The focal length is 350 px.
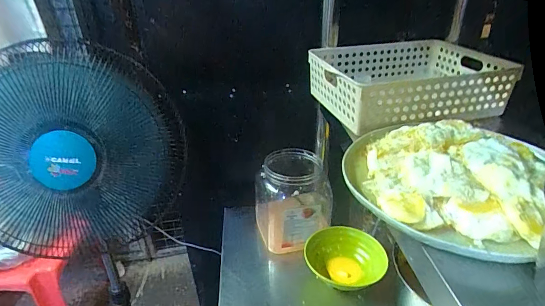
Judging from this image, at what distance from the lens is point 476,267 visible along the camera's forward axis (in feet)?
1.021

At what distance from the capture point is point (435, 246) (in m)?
0.323

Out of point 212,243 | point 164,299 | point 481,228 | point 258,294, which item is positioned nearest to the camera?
point 481,228

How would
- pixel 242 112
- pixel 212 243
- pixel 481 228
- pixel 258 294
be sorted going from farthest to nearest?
pixel 212 243 → pixel 242 112 → pixel 258 294 → pixel 481 228

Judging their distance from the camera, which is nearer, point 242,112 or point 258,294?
point 258,294

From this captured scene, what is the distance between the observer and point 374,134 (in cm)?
48.7

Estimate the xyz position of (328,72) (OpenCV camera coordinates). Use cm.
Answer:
(9.2, -13.3, 58.1)

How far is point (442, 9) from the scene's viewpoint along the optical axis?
0.808 metres

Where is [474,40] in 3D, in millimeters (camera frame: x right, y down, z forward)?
(394, -219, 687)

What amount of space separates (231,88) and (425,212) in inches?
19.66

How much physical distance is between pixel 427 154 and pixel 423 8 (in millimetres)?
524

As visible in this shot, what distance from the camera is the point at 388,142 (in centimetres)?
45.5

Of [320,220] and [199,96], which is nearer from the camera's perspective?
[320,220]

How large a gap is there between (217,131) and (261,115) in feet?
0.385

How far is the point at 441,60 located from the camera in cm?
69.4

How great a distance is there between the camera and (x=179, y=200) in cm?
92.6

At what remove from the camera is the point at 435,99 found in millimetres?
519

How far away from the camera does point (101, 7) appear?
96.2 centimetres

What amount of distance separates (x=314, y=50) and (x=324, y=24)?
0.054 metres

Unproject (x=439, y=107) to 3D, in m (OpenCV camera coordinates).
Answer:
(0.250, -0.069, 0.528)

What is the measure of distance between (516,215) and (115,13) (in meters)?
1.010

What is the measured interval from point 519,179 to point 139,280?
1.629 meters

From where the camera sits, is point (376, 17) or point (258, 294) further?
point (376, 17)
